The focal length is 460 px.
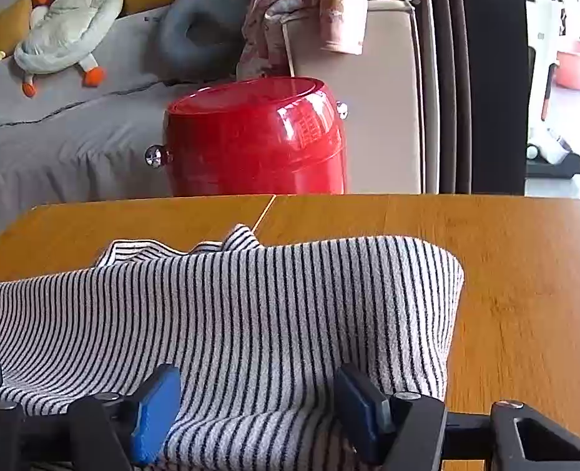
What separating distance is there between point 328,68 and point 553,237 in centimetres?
60.4

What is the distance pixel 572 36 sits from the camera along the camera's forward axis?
9.988 feet

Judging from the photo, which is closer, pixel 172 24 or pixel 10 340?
pixel 10 340

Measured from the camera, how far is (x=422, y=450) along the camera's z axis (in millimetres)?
72

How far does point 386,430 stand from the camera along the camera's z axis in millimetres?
91

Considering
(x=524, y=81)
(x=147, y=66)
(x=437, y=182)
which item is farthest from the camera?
(x=147, y=66)

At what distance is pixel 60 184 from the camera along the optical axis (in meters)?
1.008

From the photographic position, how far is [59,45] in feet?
4.597

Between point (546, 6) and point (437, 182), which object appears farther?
point (546, 6)

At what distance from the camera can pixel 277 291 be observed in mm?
164

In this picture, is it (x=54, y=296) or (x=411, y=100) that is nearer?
(x=54, y=296)

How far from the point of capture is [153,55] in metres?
1.416

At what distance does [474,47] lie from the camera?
1.123m

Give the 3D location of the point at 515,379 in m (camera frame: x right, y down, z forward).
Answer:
(0.097, 0.060, 0.176)

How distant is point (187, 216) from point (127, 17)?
4.463 feet

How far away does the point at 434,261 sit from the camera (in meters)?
0.157

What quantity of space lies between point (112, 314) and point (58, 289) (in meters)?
0.047

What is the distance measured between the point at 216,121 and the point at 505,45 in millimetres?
1003

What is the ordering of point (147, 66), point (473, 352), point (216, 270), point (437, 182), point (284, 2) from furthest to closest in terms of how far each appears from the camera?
point (147, 66) > point (437, 182) > point (284, 2) > point (473, 352) > point (216, 270)

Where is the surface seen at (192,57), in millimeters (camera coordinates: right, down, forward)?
(-287, -545, 1320)

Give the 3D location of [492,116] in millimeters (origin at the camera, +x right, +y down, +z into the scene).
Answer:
(592, -349, 1237)

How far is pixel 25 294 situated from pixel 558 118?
2.671 metres

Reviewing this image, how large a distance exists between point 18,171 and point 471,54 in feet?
4.024
